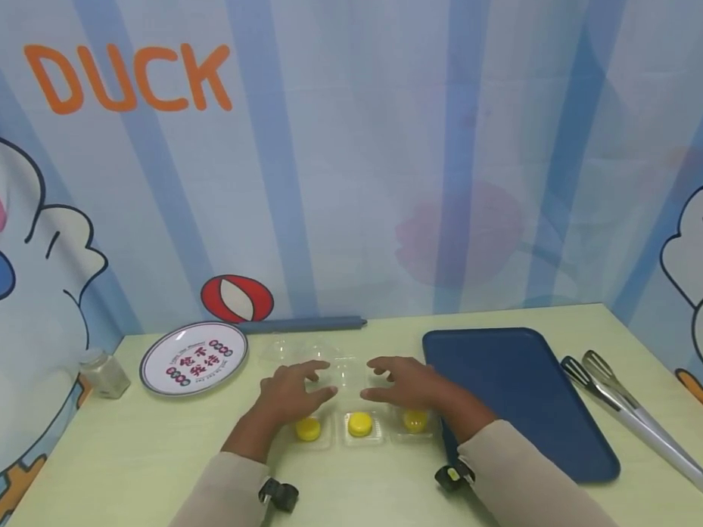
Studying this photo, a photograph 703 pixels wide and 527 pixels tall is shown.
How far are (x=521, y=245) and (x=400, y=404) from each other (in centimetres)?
40.8

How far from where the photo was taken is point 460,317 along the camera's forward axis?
82.7 cm

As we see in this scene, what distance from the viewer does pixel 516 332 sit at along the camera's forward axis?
76.8 cm

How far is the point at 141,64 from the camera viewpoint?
0.510 m

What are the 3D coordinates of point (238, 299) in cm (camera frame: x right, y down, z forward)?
(-22.1, 7.7, 75.6)

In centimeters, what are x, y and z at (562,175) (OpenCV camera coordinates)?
(35.4, -16.3, 67.4)

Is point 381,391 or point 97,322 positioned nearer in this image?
point 381,391

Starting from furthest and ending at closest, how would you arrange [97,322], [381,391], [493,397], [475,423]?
1. [97,322]
2. [493,397]
3. [381,391]
4. [475,423]

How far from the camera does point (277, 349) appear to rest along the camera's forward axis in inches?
28.96

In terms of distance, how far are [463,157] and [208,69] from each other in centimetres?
39.6

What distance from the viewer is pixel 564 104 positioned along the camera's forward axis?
0.603m

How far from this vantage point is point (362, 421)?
1.956 ft

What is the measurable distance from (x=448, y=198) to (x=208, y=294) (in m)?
0.487

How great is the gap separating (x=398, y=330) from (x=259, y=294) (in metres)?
0.284

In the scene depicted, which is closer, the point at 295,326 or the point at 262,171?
the point at 262,171

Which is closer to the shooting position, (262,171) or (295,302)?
(262,171)

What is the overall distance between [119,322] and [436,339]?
0.624 m

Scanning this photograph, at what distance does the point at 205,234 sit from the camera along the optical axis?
670 millimetres

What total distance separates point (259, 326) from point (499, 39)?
0.656 metres

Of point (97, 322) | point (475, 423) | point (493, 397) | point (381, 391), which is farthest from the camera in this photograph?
point (97, 322)

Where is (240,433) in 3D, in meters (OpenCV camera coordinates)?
(-0.144, 0.242, 0.496)

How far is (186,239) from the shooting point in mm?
677

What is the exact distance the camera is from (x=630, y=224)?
0.699 m
